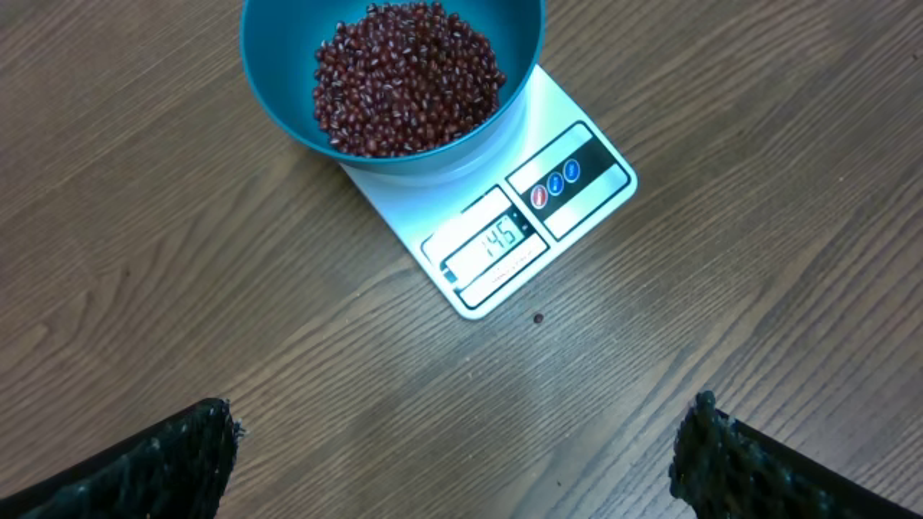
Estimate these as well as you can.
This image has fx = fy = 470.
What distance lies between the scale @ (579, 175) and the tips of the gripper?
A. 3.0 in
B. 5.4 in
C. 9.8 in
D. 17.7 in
C

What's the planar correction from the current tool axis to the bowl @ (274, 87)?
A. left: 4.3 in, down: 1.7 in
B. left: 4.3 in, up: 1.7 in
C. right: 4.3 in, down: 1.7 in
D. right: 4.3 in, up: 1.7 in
B

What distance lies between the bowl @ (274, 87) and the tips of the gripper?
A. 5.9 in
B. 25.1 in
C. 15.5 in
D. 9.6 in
D

